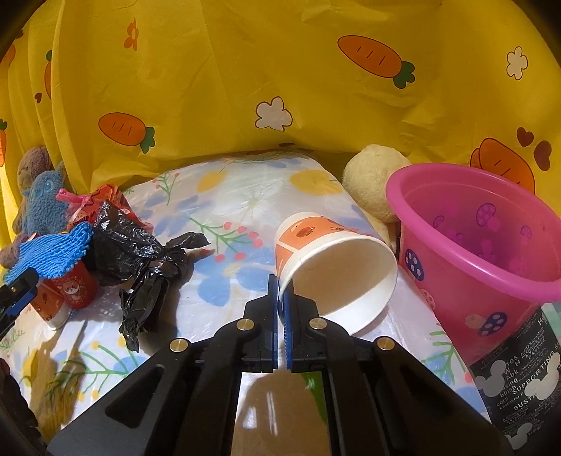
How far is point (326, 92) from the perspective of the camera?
34.3 cm

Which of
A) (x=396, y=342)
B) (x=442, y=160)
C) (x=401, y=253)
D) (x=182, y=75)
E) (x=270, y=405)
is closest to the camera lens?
(x=396, y=342)

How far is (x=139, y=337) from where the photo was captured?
15.1 cm

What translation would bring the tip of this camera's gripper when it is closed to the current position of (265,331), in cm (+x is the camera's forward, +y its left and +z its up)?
(-5.0, 0.6, -0.4)

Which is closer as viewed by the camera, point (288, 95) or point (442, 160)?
point (288, 95)

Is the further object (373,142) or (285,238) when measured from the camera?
(373,142)

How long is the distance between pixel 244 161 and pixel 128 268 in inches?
11.03

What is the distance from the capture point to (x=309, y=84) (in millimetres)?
326

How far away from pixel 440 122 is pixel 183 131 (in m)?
0.542

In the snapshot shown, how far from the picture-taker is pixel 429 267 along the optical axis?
13.4 centimetres

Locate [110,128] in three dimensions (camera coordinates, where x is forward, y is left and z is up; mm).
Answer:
(353, 397, 237)

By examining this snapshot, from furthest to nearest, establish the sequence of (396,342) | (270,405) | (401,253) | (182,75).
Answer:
1. (182,75)
2. (401,253)
3. (270,405)
4. (396,342)

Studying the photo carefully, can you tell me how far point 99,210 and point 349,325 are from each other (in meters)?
0.263

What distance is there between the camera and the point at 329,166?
0.426 m

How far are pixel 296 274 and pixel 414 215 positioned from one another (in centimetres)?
9.5

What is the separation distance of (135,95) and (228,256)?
41.7 cm

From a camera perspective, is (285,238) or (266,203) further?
(266,203)

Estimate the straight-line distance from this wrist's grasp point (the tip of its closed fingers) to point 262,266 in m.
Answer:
0.082

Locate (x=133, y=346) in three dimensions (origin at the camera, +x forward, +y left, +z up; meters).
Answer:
(0.120, 0.111, -0.089)

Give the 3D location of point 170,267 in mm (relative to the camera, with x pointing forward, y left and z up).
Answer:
(187, 104, -36)

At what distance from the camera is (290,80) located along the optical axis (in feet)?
1.009

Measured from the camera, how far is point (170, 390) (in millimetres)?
44

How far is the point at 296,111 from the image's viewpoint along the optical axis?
329 millimetres

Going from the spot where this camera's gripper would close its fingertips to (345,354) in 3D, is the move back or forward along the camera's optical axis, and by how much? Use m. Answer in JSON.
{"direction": "back", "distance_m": 0.068}

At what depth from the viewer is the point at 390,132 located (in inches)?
15.76

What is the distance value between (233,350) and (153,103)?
461mm

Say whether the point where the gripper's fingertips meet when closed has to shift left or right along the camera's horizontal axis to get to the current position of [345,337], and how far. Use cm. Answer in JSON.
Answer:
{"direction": "right", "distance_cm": 2.4}
